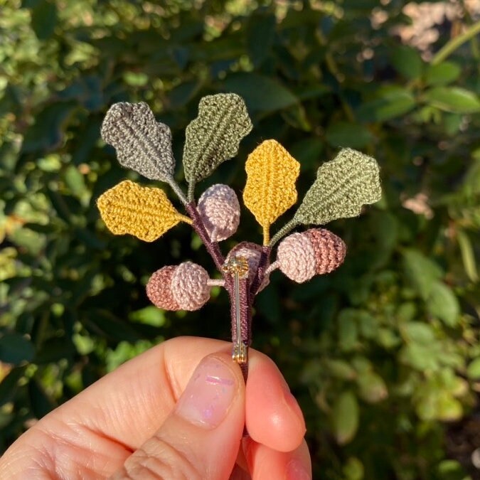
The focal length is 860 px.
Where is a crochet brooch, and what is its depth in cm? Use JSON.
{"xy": [224, 206], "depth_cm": 20.0}
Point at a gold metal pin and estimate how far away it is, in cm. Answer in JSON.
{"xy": [237, 274], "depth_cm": 19.3}
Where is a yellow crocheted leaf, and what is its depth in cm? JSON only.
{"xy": [270, 183], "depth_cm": 19.6}
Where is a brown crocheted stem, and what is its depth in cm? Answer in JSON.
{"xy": [229, 282], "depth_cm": 19.5}
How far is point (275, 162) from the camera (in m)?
0.20
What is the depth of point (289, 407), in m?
0.22
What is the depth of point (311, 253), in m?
0.19
